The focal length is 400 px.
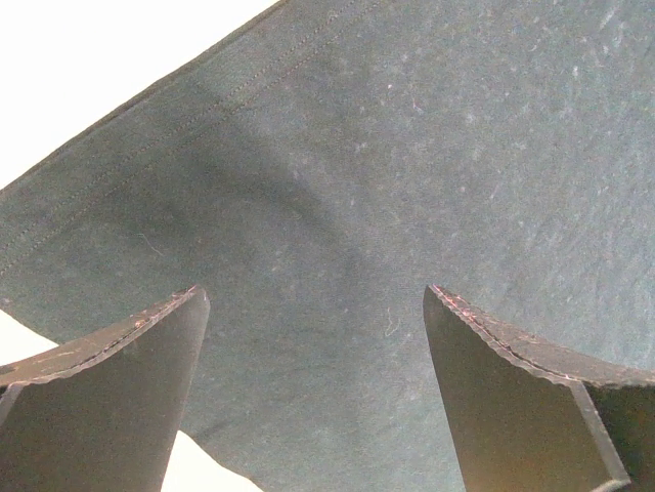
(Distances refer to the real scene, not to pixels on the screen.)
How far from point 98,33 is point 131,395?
125 millimetres

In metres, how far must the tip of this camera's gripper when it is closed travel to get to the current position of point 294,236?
0.05

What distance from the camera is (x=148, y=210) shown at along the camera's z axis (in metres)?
0.17

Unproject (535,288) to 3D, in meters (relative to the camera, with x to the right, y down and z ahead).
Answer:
(0.131, 0.023, 0.253)

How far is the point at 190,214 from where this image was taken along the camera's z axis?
17.1 cm

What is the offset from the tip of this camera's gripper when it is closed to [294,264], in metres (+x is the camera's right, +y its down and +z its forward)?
(-0.012, -0.010, 0.045)

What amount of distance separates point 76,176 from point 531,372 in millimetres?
165

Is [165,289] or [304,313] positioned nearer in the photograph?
[165,289]

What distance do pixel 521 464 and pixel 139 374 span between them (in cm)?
8.9

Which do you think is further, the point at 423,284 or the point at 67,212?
the point at 423,284

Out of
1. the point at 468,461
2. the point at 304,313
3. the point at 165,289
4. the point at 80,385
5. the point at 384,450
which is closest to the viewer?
the point at 80,385

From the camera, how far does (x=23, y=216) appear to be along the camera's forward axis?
15.2 cm

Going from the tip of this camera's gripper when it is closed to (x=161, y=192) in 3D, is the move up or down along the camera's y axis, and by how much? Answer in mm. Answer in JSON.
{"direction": "up", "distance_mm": 41}

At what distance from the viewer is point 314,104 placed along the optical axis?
17.2 cm

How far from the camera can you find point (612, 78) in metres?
0.22

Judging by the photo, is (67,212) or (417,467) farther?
(417,467)

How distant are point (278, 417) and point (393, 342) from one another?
7.7cm

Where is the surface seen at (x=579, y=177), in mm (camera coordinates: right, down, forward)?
(147, -44, 234)

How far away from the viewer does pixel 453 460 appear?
0.28 metres

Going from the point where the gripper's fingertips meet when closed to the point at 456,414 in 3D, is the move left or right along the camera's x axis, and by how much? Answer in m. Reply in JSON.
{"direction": "right", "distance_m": 0.043}

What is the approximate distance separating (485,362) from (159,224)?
0.14 m

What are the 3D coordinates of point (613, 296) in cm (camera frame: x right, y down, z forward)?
(20.1, 3.2, 28.1)

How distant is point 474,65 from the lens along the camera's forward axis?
19.0cm

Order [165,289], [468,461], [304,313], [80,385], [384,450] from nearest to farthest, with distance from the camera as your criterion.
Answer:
[80,385] → [468,461] → [165,289] → [304,313] → [384,450]

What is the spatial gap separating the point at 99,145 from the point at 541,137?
0.704ft

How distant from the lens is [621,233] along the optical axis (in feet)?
0.86

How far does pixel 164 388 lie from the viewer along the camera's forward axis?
11.4 centimetres
